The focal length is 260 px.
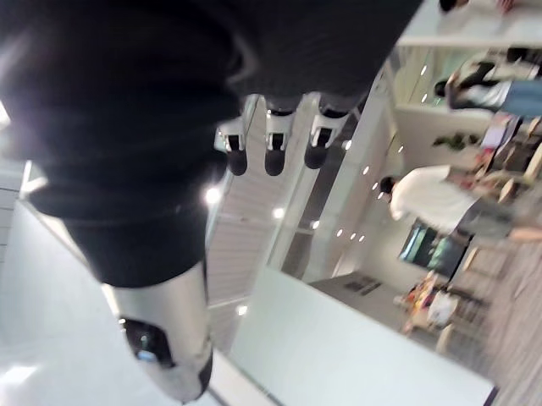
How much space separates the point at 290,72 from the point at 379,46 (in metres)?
0.024

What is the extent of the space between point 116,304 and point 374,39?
96 mm

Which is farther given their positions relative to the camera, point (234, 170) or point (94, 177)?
point (234, 170)

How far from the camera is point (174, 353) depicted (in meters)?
0.070

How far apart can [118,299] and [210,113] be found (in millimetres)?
54

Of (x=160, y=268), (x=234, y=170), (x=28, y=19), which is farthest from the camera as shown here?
(x=234, y=170)

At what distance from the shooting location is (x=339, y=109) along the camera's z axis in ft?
0.339

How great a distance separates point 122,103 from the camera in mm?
46

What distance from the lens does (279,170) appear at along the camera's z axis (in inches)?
7.41

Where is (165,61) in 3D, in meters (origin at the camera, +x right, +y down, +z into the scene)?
(-0.018, -0.027, 0.046)

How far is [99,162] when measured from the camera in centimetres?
4.9

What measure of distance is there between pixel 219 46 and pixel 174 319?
0.065m

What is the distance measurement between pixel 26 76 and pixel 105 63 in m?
0.014

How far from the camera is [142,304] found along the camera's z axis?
6.4 cm

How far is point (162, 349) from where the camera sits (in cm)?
6.8

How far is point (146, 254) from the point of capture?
6.0 centimetres

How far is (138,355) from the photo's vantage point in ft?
0.236

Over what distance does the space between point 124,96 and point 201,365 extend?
0.077 meters

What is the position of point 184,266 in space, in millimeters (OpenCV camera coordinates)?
(-21, 14, 66)

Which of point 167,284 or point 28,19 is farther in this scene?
point 167,284

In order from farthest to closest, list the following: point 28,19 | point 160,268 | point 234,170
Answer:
point 234,170, point 160,268, point 28,19

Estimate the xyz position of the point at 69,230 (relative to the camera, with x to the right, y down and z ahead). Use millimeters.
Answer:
(-47, 4, 61)
